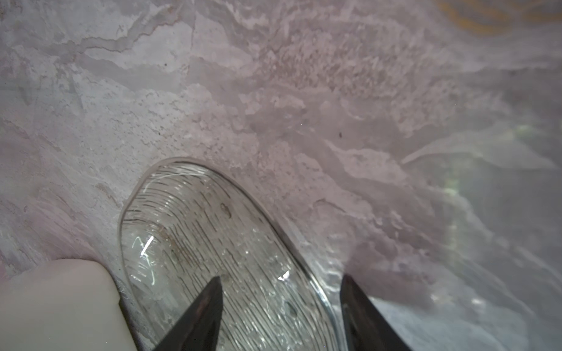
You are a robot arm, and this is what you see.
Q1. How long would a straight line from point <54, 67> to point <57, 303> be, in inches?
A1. approximately 7.4in

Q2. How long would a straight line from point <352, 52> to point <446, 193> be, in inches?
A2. approximately 2.3in

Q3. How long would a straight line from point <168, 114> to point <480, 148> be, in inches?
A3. approximately 5.7in

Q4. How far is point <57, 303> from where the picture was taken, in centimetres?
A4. approximately 17.9cm

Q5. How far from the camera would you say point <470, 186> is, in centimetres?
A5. approximately 7.0cm

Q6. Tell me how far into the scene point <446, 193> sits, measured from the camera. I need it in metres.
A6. approximately 0.073m

